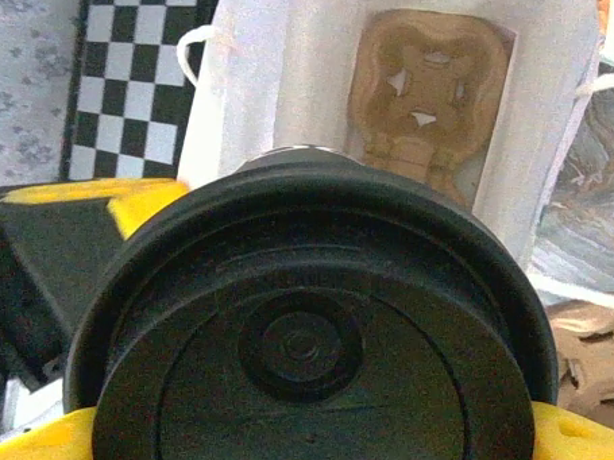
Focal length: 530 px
point (163, 15) camera distance	54.5 cm.
point (373, 358) camera depth	7.8 cm.
more distant of point (609, 225) / point (130, 297)	Point (609, 225).
camera range to point (557, 193)	39.8 cm.
closest to lens, point (213, 440) or point (582, 362)	Point (213, 440).
d(point (557, 193), point (582, 362))	12.5 cm.
